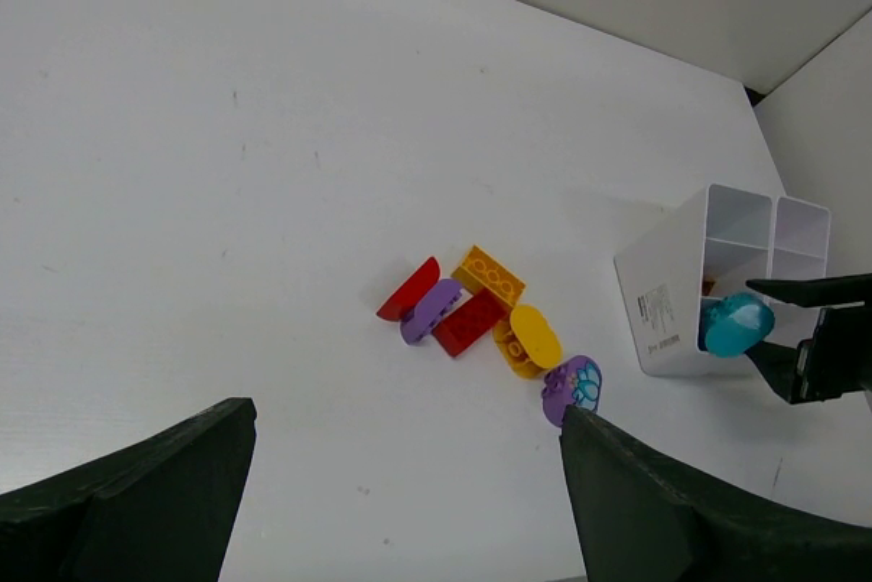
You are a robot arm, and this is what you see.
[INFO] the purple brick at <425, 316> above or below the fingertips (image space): above
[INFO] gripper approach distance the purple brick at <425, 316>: 23.2 cm
